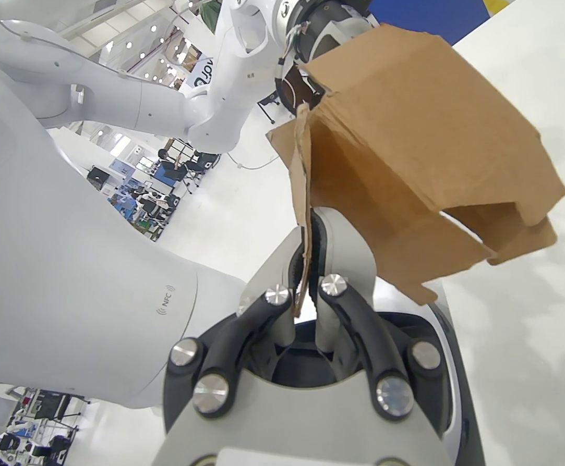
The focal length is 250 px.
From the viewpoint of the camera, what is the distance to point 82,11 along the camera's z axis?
4081 mm

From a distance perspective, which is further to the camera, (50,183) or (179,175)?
(179,175)

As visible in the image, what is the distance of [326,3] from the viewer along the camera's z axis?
18.6cm

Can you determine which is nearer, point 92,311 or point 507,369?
point 507,369

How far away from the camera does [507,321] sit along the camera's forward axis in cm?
23.8

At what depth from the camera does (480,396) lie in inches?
9.00

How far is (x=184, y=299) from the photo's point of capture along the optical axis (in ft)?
1.129

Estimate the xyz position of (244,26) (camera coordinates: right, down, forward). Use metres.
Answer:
(-0.043, -0.237, 0.270)

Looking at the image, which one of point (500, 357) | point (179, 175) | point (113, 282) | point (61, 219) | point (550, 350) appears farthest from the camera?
point (179, 175)

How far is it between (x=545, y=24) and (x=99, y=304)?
75.5 centimetres

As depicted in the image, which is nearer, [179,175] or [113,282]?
[113,282]

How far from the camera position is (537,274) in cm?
23.3

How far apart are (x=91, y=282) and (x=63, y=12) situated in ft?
20.491

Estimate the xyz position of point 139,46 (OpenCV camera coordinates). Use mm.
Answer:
(-3022, -3945, 5006)

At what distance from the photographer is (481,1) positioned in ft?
3.003

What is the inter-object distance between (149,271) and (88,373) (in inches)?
5.24

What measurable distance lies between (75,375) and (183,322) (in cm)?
12.8

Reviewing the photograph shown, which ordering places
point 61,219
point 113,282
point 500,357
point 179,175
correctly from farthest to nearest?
point 179,175 → point 113,282 → point 61,219 → point 500,357

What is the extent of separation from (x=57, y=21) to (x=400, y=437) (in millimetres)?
6475

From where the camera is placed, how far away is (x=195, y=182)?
474.6 cm

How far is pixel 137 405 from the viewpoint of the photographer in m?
0.353

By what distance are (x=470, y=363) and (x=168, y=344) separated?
34.7cm

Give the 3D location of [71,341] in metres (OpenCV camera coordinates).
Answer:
(-0.224, 0.115, 0.266)
